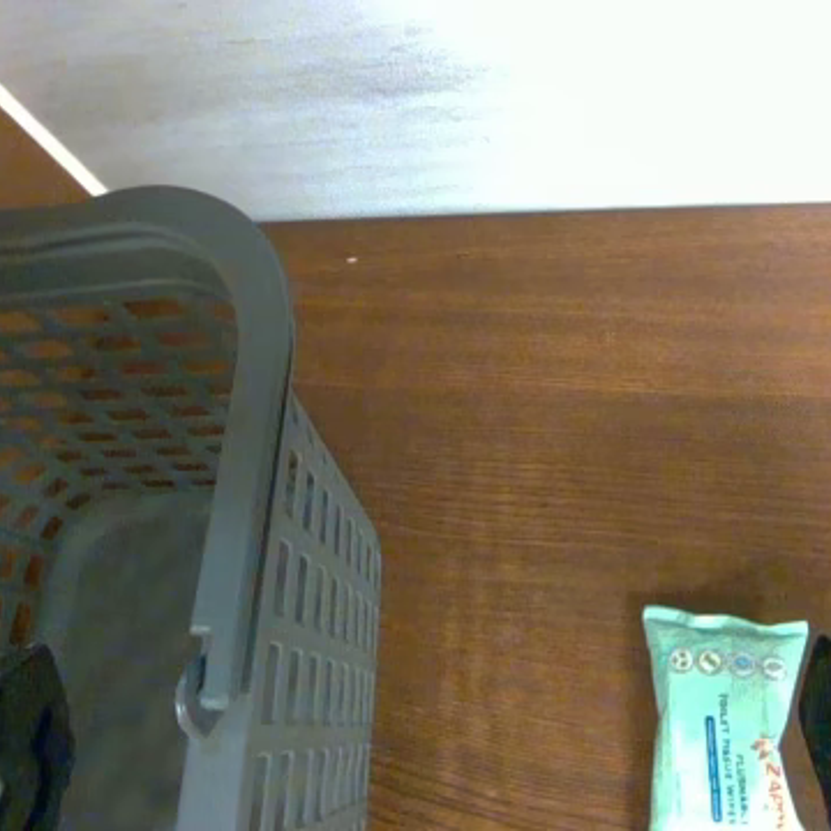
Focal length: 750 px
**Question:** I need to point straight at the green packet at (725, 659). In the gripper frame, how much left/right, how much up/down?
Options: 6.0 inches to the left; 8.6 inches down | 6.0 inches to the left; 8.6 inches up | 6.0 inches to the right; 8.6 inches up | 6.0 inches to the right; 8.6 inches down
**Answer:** 6.0 inches to the right; 8.6 inches down

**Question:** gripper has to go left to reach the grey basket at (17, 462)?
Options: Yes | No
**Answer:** Yes

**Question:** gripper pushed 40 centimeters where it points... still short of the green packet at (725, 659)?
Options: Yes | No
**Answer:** No

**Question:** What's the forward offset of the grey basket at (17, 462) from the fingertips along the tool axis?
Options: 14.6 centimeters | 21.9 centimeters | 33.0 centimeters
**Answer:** 33.0 centimeters

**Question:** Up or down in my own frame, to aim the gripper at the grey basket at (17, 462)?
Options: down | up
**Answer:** down

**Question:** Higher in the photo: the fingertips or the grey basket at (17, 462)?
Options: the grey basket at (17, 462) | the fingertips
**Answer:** the grey basket at (17, 462)

